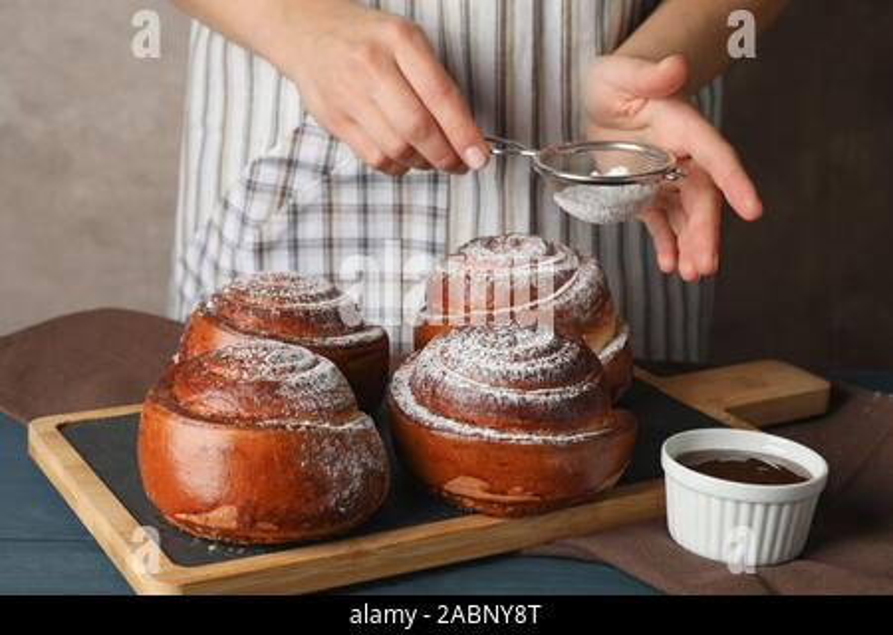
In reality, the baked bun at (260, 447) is 10.9 cm wide.
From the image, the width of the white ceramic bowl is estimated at 6.5 cm.
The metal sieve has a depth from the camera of 119.4 cm.
